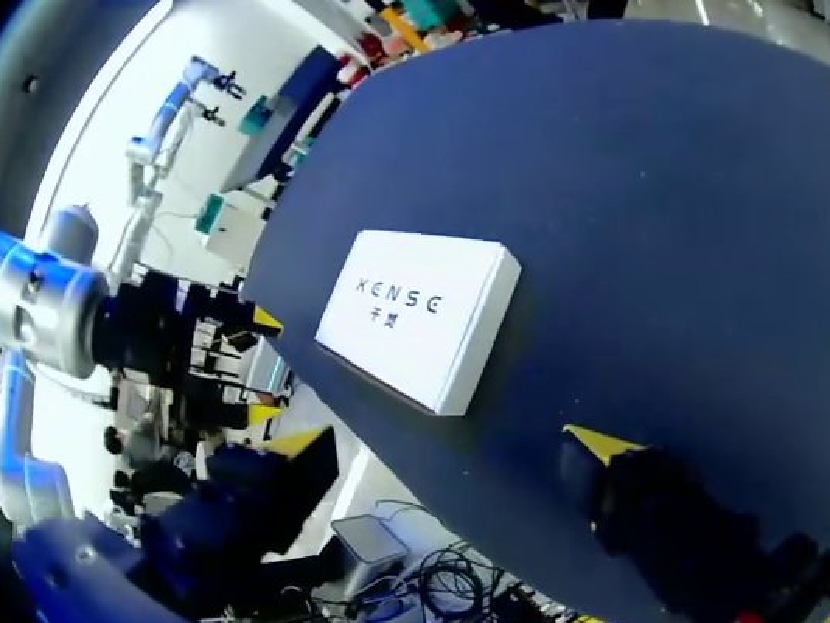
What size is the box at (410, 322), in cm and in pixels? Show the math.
True size ≈ 14.6 cm
Endpoints: (386, 383), (446, 237)
Apparent size = √((446 - 386)² + (383 - 237)²) = 158 px
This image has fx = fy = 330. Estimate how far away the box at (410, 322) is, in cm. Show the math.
Depth = focal length × true size / apparent size = 330 × 14.6 / 158 = 30.5 cm
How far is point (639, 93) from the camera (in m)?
0.258
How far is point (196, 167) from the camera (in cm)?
208.2
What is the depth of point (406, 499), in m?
1.019
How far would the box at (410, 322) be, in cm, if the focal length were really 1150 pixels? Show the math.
Depth = focal length × true size / apparent size = 1150 × 14.6 / 158 = 106.3 cm
